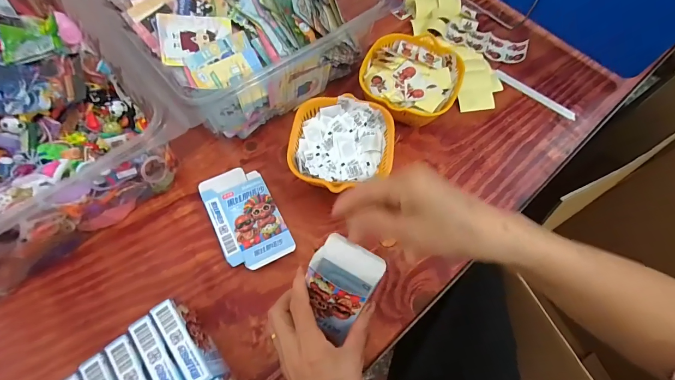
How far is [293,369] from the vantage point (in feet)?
0.955

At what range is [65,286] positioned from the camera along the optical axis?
0.388 meters

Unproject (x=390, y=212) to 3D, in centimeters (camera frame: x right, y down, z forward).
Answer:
(4.3, 1.8, 25.4)

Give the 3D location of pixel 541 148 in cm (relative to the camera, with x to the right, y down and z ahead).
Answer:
(32.2, -6.5, 49.4)

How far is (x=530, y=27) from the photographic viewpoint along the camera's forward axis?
2.038ft

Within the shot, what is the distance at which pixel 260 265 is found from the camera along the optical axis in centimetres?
39.6

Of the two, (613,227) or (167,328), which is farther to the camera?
(613,227)

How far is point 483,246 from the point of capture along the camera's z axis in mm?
239

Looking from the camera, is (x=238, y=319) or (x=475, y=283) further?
(x=475, y=283)

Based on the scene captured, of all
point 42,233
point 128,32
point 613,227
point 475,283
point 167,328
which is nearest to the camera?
point 167,328

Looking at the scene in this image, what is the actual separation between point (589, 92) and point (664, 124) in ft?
0.567

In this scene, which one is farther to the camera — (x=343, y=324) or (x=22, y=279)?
(x=22, y=279)

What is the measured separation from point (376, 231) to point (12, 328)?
1.470 ft

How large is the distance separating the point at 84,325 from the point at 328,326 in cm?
28.9

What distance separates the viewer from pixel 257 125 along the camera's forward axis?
47.5 cm

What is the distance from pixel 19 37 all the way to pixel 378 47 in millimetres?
484

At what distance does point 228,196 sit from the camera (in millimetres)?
432

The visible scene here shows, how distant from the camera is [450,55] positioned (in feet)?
1.604

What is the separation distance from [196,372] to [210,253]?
0.489 ft

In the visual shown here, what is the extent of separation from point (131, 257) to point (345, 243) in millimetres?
296

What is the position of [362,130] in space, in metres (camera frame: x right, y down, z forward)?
(0.036, -0.086, 0.454)

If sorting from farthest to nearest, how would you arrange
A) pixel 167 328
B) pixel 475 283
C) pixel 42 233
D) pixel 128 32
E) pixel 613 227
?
pixel 613 227 > pixel 475 283 > pixel 128 32 > pixel 42 233 > pixel 167 328

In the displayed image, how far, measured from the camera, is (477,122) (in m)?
0.509
